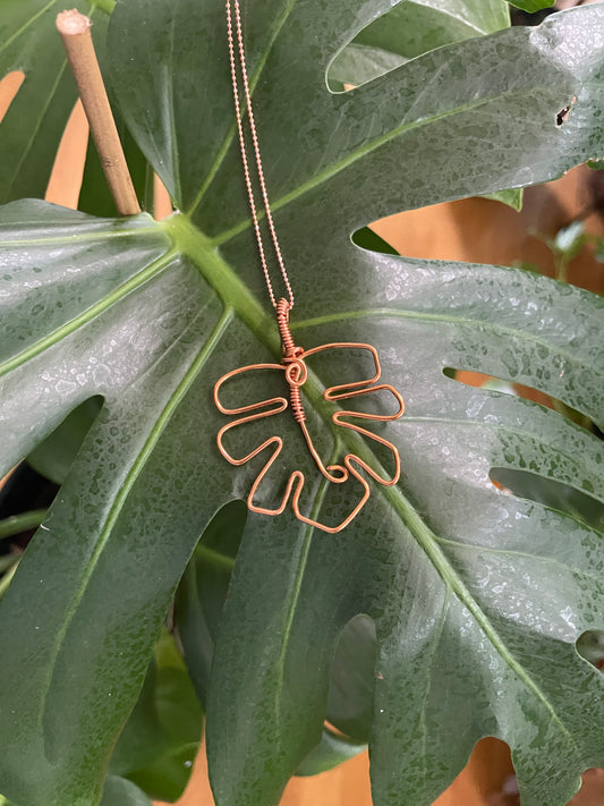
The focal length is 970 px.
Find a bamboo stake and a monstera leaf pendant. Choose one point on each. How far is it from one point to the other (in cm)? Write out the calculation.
Bamboo stake: pixel (98, 107), depth ~ 24.3 cm
Monstera leaf pendant: pixel (298, 413), depth ~ 27.0 cm
Gap in the image plane ~ 9.2 cm
Depth gap = 27.0 - 24.3 = 2.7 cm
Straight-line distance = sqrt(gap in the image plane**2 + depth gap**2) = sqrt(9.2**2 + 2.7**2) = 9.6 cm
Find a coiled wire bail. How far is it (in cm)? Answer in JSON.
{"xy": [291, 361], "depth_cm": 27.1}
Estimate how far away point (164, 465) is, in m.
0.27
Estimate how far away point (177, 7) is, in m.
0.26
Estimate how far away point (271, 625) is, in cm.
27.3
